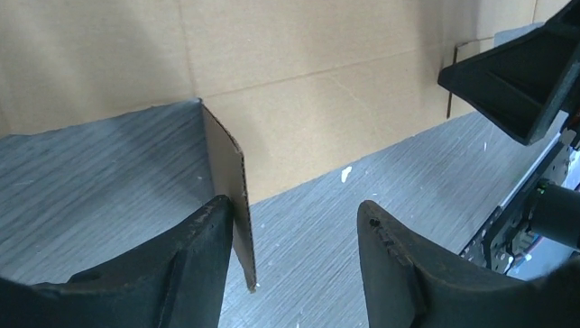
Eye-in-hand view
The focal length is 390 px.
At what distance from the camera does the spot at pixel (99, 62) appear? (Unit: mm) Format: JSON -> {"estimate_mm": 136}
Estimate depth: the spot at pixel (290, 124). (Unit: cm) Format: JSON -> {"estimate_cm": 19.9}
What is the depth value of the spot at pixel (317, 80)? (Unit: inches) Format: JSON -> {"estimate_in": 7.9}
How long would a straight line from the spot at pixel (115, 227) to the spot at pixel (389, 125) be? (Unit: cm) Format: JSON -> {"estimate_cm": 17.1}
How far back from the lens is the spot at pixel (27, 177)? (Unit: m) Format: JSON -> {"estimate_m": 0.134}
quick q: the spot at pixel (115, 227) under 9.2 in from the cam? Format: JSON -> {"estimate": true}
